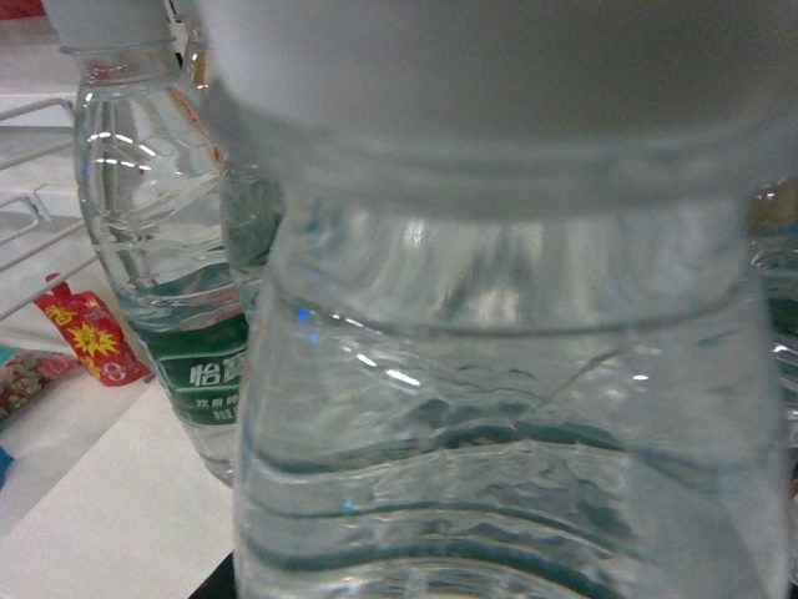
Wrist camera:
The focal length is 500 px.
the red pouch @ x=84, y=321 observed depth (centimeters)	61.9
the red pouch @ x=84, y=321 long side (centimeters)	15.7
